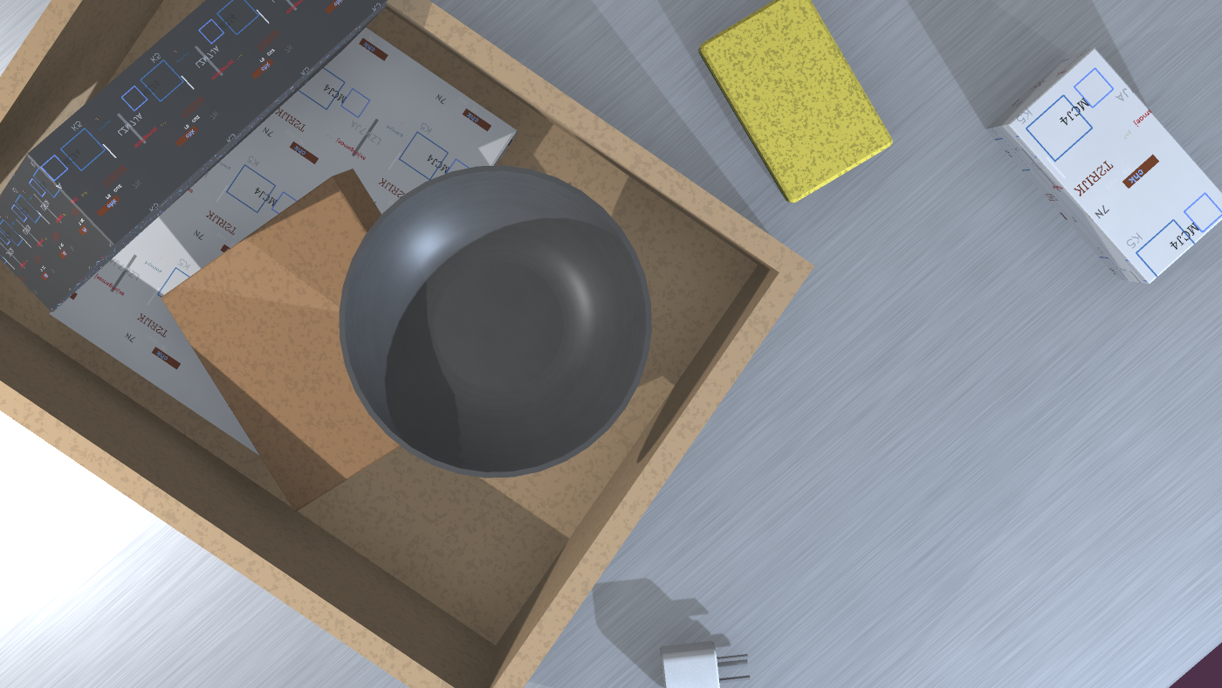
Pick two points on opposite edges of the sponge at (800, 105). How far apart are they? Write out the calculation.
Actual span: about 10.5 cm
Opposite edges: (748, 16), (841, 174)
Apparent span = sqrt((841 - 748)^2 + (174 - 16)^2) = 183 px
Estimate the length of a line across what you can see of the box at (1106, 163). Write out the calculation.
Actual span: about 12.4 cm
Opposite edges: (1036, 84), (1184, 251)
Apparent span = sqrt((1184 - 1036)^2 + (251 - 84)^2) = 223 px
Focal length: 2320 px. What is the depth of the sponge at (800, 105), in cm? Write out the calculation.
Distance = focal length * actual span / apparent span = 2320 * 10.5 / 183 = 133.1 cm
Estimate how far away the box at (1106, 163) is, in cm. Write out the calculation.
Distance = focal length * actual span / apparent span = 2320 * 12.4 / 223 = 129.0 cm
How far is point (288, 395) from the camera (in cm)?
130.1
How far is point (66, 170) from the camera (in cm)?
108.8
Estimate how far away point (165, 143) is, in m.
1.110
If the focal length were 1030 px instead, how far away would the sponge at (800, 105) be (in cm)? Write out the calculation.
Distance = focal length * actual span / apparent span = 1030 * 10.5 / 183 = 59.1 cm
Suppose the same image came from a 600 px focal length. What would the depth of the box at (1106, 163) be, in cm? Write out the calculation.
Distance = focal length * actual span / apparent span = 600 * 12.4 / 223 = 33.4 cm
